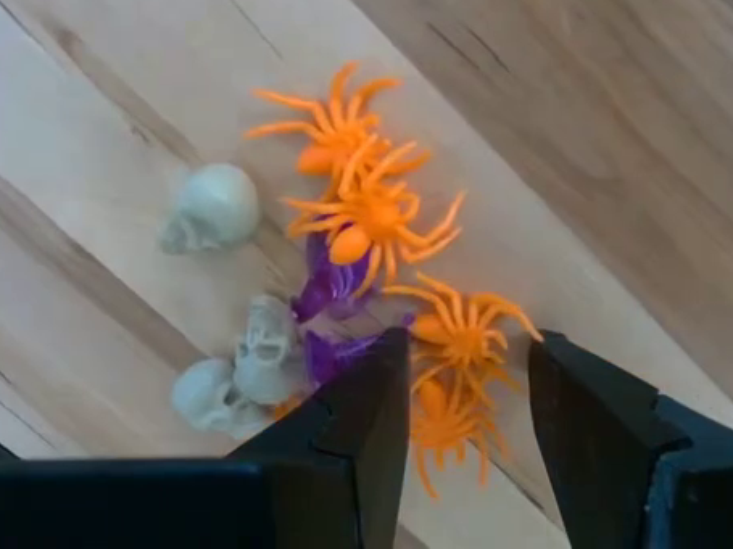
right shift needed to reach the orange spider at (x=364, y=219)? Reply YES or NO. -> NO
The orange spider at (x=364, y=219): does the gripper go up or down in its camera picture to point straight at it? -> up
